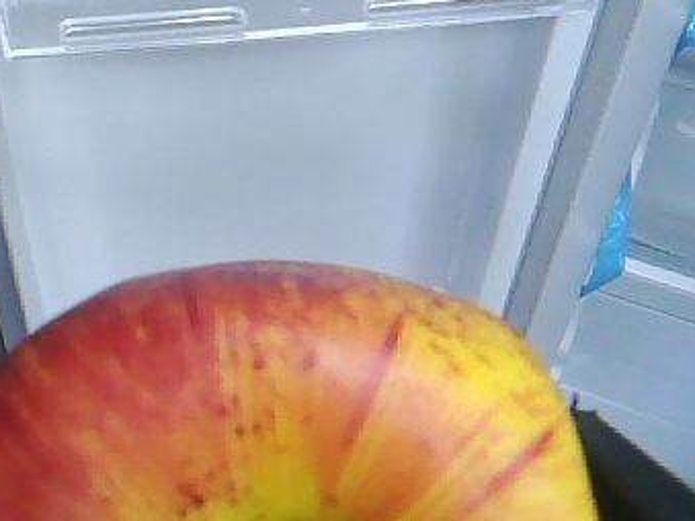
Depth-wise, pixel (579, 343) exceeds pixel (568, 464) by 134.0 cm.
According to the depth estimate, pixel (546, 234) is 70.3 cm from the camera.
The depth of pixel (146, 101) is 55.2 cm.
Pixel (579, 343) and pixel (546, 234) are 76.7 cm apart.
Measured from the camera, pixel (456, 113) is 61.8 cm away.
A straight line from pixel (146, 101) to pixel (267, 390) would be 48.5 cm long.
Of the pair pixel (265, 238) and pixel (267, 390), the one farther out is pixel (265, 238).
